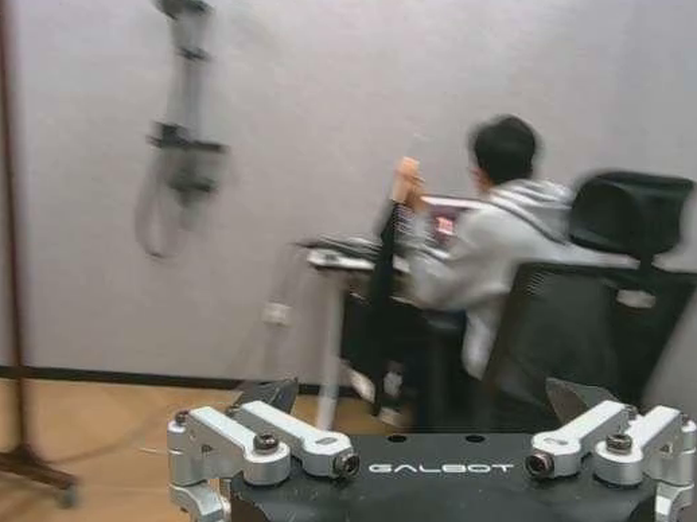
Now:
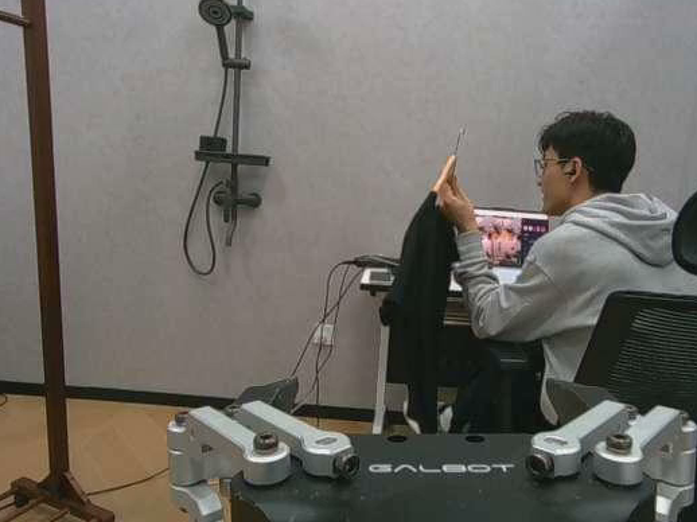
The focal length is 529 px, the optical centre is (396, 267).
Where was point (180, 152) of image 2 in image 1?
[136, 138]
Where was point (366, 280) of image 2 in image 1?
[318, 262]
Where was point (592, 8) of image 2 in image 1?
[525, 15]
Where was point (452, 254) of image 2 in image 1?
[396, 234]
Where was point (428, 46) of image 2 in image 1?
[375, 44]
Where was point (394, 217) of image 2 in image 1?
[344, 203]
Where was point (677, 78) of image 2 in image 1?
[599, 81]
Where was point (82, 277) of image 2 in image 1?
[37, 259]
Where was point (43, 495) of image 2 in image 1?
[7, 465]
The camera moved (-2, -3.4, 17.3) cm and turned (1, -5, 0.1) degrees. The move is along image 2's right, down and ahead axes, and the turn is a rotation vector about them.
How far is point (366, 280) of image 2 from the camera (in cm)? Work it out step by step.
Match in image 1: (318, 262)
Lens distortion: small
Corrected for the turn = (318, 262) rotated by (-1, 5, -0.1) degrees = (365, 271)
Disparity in y = 271 - 280 = -9 px, too small to triangulate
Estimated depth ≈ 177.7 cm
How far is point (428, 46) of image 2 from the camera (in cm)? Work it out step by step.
Match in image 1: (375, 44)
Lens distortion: small
Corrected for the turn = (375, 44) rotated by (-1, 5, -0.1) degrees = (421, 55)
Disparity in y = 55 - 46 = 9 px, too small to triangulate
Estimated depth ≈ 210.7 cm
